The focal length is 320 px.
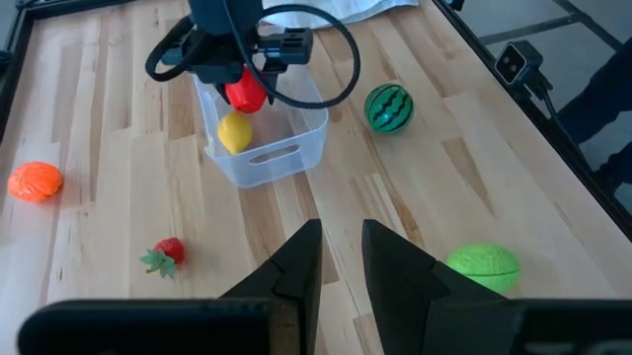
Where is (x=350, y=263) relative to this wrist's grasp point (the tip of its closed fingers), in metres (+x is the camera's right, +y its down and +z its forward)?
(0.024, 0.071, 0.239)

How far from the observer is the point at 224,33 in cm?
30.6

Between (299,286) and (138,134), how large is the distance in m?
0.474

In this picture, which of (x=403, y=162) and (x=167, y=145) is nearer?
(x=403, y=162)

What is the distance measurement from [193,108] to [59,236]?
0.765 ft

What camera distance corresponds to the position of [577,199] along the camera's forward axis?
373mm

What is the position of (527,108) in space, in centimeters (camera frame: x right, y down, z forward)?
(29.0, -10.0, 43.9)

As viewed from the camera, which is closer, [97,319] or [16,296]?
[97,319]

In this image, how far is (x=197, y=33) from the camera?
315 mm

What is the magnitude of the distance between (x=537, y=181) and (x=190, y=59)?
1.372ft

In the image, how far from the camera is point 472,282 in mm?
66

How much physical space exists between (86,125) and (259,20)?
0.333 meters

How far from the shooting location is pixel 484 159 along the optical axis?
1.334 ft

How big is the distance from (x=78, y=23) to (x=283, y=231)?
0.591 meters

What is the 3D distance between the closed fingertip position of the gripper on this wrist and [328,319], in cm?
24.5

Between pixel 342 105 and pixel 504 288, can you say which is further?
pixel 342 105

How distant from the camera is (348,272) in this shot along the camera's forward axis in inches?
13.57

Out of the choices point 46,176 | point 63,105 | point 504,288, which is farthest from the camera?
point 63,105

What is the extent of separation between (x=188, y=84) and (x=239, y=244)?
11.22 inches

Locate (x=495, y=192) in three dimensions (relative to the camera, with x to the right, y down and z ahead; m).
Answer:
(0.212, 0.014, 0.382)

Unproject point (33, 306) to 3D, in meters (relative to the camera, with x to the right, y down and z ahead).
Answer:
(-0.307, 0.135, 0.341)

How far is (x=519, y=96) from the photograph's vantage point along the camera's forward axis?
0.447 m

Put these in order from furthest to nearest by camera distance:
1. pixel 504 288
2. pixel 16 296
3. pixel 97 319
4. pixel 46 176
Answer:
pixel 46 176 > pixel 16 296 > pixel 504 288 > pixel 97 319

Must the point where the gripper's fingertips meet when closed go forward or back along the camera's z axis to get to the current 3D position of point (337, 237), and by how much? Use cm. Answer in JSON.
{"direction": "forward", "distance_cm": 25.5}

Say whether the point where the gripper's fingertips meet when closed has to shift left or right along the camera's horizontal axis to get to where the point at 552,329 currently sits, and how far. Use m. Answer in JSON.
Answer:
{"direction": "right", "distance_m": 0.018}

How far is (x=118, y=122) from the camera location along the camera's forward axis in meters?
0.467

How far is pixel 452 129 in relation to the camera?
0.431 m
